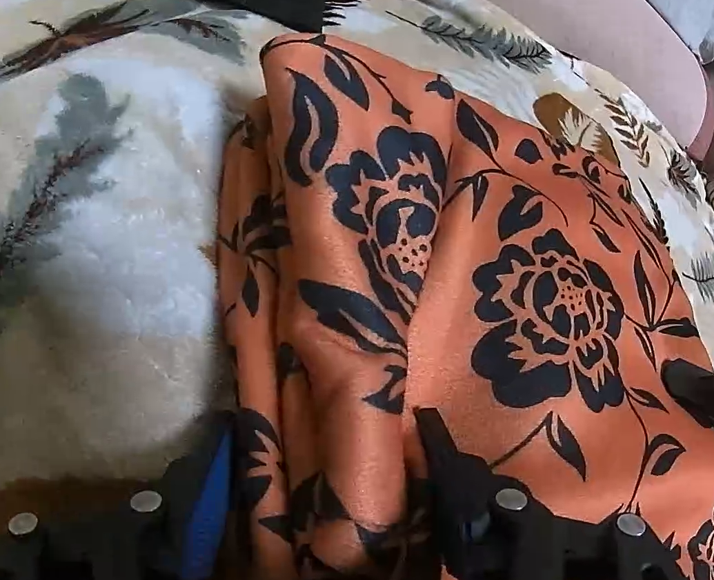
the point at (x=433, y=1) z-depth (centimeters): 35
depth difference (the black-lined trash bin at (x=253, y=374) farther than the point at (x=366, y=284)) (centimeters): Can't see any black-lined trash bin.
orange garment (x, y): (x=462, y=266)
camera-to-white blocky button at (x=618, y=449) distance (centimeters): Not in this picture.
